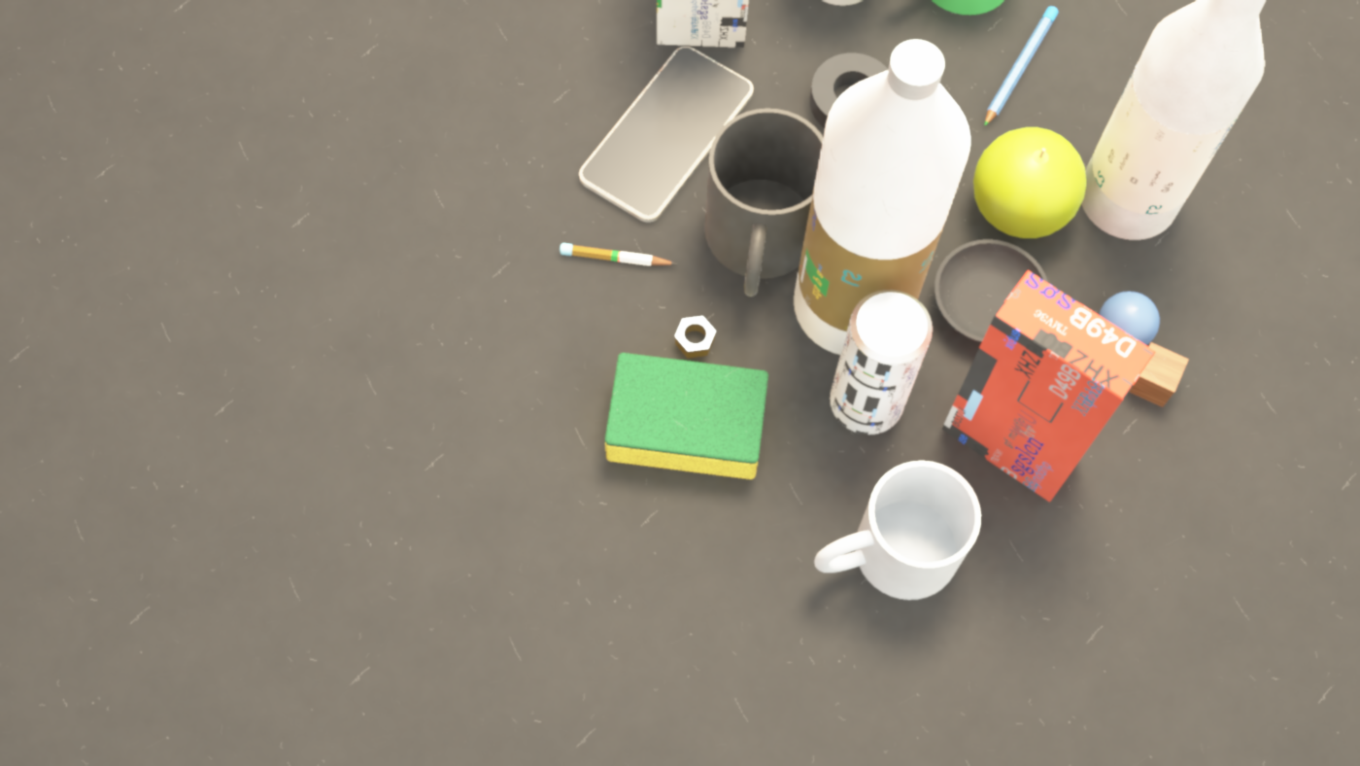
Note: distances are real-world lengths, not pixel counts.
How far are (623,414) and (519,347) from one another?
0.357ft

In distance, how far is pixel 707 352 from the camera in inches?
46.00

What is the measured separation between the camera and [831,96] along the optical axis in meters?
1.24

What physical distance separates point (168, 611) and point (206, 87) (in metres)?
0.42

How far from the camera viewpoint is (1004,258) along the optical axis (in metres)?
1.20

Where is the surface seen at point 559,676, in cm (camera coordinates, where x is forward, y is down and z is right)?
(108.1, 19.7, -8.1)

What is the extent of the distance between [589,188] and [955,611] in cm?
41.7

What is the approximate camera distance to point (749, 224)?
1.13m

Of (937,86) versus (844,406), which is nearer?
(937,86)

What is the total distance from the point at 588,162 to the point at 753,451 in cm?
27.3

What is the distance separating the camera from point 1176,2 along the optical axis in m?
1.30

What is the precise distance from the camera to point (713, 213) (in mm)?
1156

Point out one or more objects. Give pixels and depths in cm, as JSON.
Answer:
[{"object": "cube", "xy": [1160, 376], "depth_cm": 114.3}, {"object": "bowl", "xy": [980, 283], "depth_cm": 119.6}]

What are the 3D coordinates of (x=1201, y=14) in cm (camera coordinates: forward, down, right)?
(101.8, -23.3, 32.9)

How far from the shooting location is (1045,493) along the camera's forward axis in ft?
3.70

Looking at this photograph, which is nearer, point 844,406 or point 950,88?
point 844,406

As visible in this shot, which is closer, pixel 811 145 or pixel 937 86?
pixel 937 86

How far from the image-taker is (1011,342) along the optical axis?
0.99m
